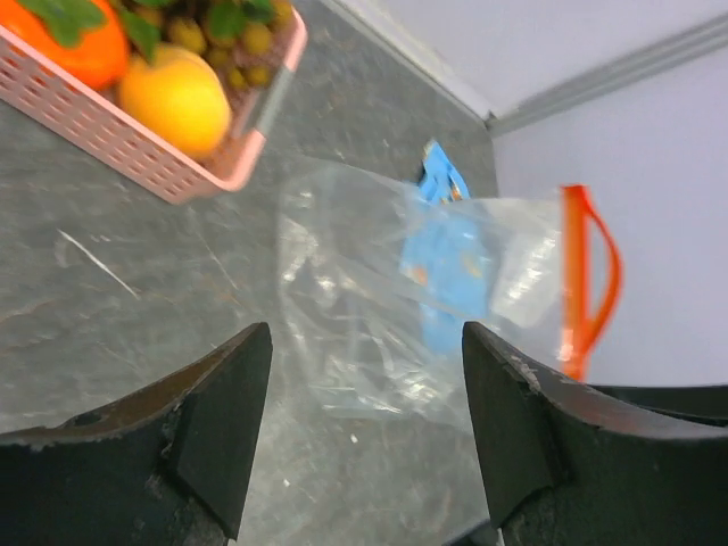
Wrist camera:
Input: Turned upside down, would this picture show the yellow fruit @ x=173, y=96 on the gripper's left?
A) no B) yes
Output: A) no
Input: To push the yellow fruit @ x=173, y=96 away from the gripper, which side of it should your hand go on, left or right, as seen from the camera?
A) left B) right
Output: B) right
